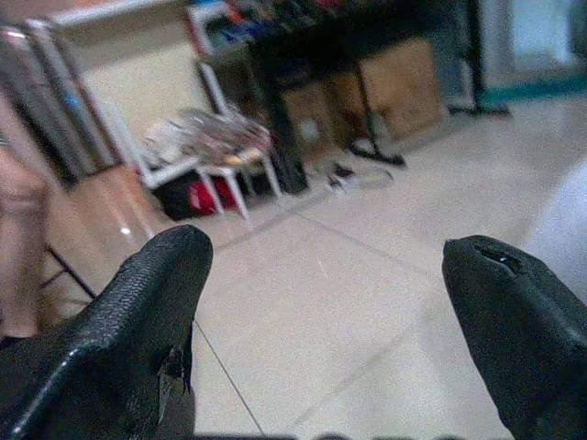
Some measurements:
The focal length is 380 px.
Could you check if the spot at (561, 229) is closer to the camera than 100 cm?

Yes

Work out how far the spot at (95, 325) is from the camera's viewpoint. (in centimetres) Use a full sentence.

The distance between the lens and the spot at (95, 325) is 5.8 cm.

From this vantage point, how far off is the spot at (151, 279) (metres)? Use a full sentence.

Relative to the camera, the spot at (151, 279) sits at a depth of 0.069 m.

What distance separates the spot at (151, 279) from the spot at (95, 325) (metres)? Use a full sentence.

The spot at (95, 325) lies at a distance from the spot at (151, 279) of about 0.013 m.

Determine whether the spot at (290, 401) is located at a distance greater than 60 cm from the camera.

Yes

